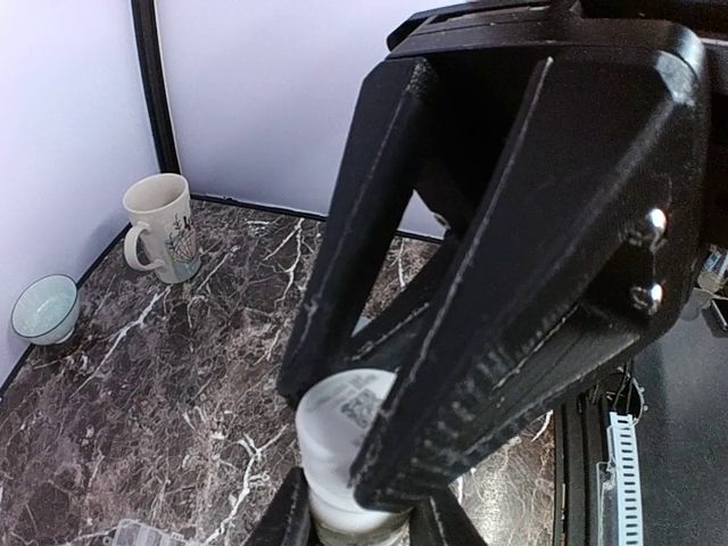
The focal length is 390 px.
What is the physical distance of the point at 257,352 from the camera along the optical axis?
1.531 ft

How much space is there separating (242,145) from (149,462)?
1.792ft

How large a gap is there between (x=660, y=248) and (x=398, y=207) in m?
0.05

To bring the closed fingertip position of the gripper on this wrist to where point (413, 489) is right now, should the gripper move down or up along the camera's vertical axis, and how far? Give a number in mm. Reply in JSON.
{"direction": "up", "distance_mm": 16}

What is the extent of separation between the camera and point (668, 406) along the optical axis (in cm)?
41.4

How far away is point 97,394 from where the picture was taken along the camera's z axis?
0.40 metres

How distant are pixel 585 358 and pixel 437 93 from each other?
0.06m

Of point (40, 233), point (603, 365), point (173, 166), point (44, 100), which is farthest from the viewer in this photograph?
point (173, 166)

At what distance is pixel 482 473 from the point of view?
0.37m

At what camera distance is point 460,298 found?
53mm

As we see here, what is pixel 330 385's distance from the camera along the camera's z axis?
80 millimetres

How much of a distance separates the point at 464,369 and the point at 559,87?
4.2 centimetres

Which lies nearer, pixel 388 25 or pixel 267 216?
pixel 388 25

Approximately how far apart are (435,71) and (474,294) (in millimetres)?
52

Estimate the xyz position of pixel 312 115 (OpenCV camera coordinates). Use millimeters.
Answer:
(-69, -262, 605)

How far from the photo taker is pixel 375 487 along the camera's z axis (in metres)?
0.06

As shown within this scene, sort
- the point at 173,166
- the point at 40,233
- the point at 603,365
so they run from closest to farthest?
the point at 603,365, the point at 40,233, the point at 173,166

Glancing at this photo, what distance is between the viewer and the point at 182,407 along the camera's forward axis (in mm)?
402

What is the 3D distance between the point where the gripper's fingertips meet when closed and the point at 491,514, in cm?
34.1

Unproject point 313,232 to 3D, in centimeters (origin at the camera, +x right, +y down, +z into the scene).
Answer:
(-6.6, -6.9, 63.1)

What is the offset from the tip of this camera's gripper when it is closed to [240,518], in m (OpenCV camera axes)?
(-0.115, 0.186, 0.231)

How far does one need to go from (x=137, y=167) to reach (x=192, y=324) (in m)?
0.36

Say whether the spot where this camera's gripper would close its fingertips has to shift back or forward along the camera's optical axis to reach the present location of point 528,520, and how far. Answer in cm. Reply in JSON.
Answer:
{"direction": "forward", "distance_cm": 23.5}

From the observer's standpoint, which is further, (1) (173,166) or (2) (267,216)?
(1) (173,166)

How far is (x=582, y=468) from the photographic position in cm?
36.5

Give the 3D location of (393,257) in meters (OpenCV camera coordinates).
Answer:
(0.060, -0.027, 0.601)

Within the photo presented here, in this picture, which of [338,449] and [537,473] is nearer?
[338,449]
